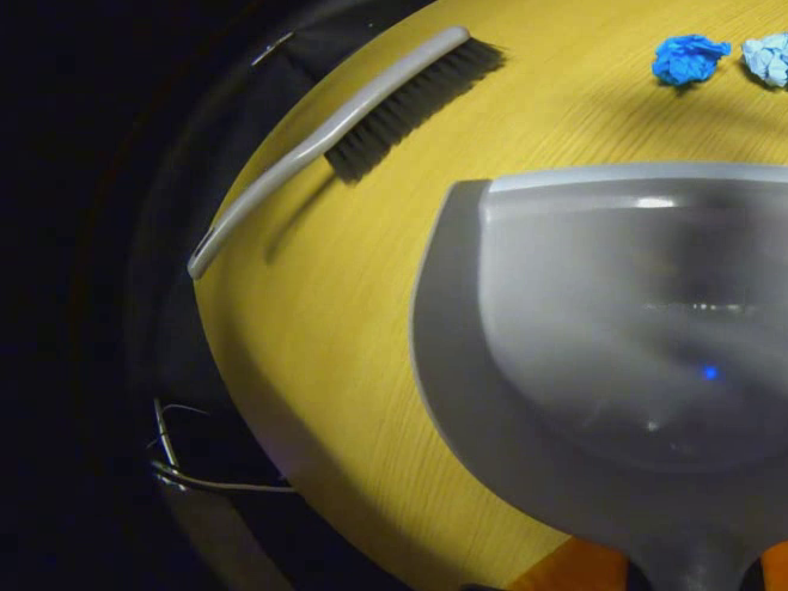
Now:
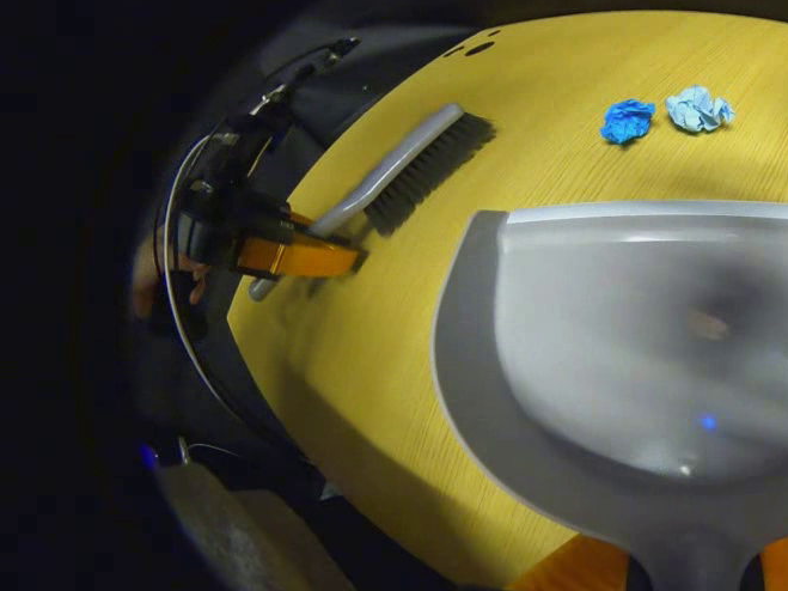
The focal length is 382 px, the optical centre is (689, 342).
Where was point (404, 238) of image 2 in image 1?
[374, 188]
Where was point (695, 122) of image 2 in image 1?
[780, 75]
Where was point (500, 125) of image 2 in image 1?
[512, 53]
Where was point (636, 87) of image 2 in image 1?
[693, 26]
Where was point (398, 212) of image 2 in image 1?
[368, 156]
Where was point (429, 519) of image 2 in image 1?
[408, 553]
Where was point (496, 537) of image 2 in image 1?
[490, 584]
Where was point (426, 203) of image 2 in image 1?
[405, 146]
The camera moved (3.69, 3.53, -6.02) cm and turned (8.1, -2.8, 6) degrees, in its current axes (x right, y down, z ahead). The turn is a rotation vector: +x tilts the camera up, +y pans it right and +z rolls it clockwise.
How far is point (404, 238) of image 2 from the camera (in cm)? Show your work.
Same point in image 1: (374, 188)
Lens distortion: too large to triangulate
Depth by eye ≈ 24.4 cm
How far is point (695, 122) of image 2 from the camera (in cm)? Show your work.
Same point in image 1: (780, 75)
Lens distortion: too large to triangulate
Depth by eye ≈ 23.9 cm
